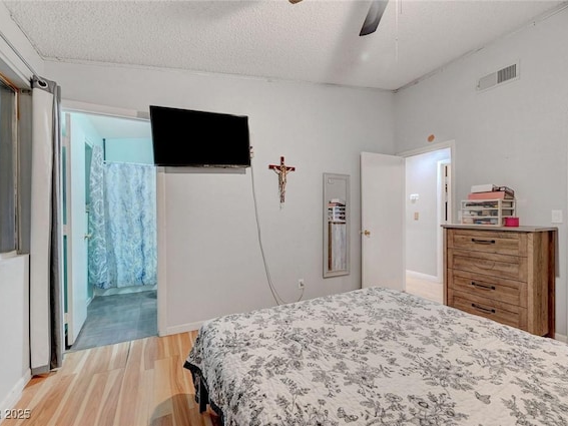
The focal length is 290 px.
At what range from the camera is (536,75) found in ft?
8.12

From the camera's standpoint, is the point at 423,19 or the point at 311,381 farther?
the point at 423,19

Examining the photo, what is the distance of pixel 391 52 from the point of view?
9.33 feet

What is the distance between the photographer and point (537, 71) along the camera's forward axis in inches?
97.1

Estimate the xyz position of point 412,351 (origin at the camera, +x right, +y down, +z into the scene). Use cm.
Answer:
(55, 60, 124)

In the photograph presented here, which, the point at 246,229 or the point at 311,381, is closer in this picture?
the point at 311,381

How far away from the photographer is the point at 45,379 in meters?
2.20

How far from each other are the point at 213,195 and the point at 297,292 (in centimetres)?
147

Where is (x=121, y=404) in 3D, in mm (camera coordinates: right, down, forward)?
(-1028, 1216, 1894)

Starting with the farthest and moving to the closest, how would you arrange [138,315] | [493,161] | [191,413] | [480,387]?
1. [138,315]
2. [493,161]
3. [191,413]
4. [480,387]

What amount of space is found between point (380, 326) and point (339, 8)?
2209 millimetres

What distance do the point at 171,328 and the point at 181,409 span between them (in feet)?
3.98

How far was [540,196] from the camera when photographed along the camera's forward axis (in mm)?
2469

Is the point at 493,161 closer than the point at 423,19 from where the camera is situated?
No

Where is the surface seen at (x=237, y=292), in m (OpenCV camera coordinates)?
(-0.50, 0.86, 3.21)

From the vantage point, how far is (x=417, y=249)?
5057 millimetres

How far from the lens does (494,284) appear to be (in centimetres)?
244

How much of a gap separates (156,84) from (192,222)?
1.41 m

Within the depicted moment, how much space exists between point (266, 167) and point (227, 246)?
96 centimetres

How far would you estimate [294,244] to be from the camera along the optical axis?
3.42 metres

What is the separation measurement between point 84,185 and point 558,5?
4.77m

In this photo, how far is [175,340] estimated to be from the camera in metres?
2.81

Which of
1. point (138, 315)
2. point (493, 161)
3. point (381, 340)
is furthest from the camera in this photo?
point (138, 315)
